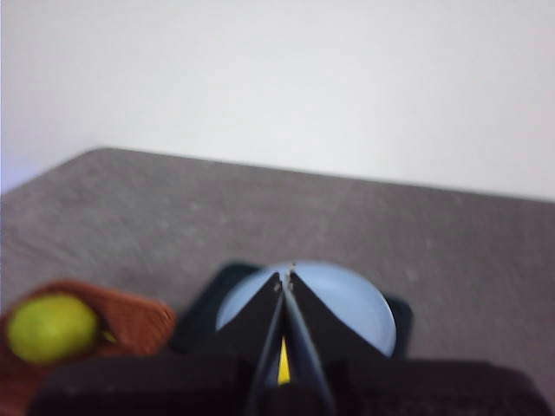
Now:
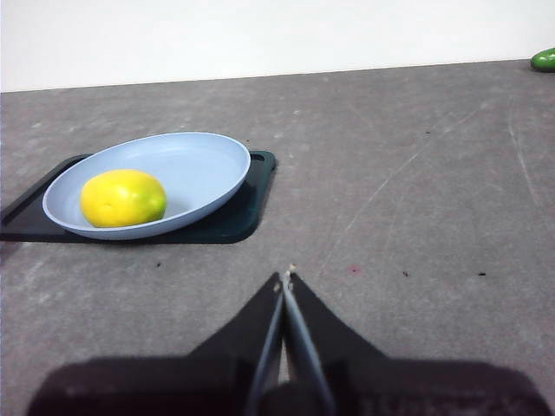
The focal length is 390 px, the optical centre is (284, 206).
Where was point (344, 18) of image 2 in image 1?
[488, 146]
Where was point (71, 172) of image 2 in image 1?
[236, 298]
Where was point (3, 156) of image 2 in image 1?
[171, 243]
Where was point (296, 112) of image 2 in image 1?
[430, 245]
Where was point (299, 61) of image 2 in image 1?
[433, 175]
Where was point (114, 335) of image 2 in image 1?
out of view
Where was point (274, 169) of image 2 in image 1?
[411, 325]
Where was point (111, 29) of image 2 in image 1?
[263, 123]
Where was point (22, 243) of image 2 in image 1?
hidden
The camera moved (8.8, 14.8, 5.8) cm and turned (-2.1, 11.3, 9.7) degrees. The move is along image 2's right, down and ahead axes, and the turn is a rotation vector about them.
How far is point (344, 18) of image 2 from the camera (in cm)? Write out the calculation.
Same point in image 1: (488, 146)
Lens distortion: small
Without the rotation = (488, 146) rotated by (2.1, -11.3, -9.7) degrees = (387, 111)
Shift in y = 111 - 18 = 93 px
Pixels from centre = 111 - 206 = -95 px
Depth = (focal length * move down - pixels from centre * move ahead) / shift = (390 * 14.8 - (-95) * 5.8) / 93 = (5772 - (-551)) / 93 = 6323 / 93 = 68.0 cm
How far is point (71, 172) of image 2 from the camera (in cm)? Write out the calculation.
Same point in image 1: (236, 298)
Lens distortion: small
Without the rotation = (236, 298) rotated by (2.1, -11.3, -9.7) degrees = (172, 300)
Shift in y = 300 - 172 = 128 px
Pixels from centre = 300 - 206 = 94 px
Depth = (focal length * move down - pixels from centre * move ahead) / shift = (390 * 14.8 - 94 * 5.8) / 128 = (5772 - 545.2) / 128 = 5226.8 / 128 = 40.8 cm
